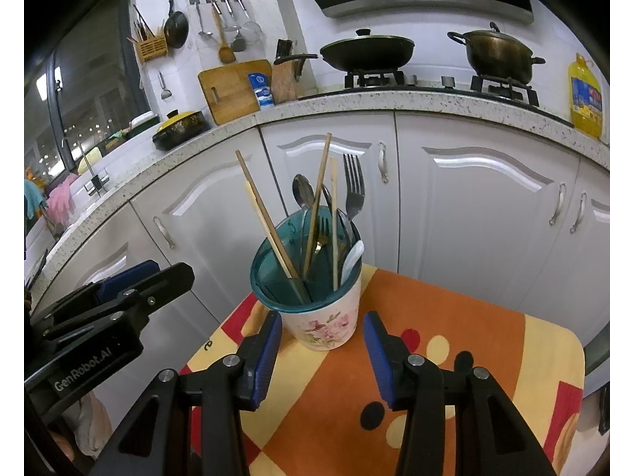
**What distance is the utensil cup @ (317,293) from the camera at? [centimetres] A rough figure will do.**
I'd estimate 28 cm.

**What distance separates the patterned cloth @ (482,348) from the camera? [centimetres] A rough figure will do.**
Maybe 22 cm.

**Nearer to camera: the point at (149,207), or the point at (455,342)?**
The point at (455,342), it seems.

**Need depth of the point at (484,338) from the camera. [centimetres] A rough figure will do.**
I'd estimate 23 cm.

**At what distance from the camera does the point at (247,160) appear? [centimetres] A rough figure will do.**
Maybe 66 cm.

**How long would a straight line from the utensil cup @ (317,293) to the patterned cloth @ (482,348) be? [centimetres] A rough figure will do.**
~24 cm

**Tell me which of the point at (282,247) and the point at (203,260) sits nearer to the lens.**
Looks like the point at (282,247).

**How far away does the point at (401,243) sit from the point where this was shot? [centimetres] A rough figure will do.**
I'd say 66 cm.

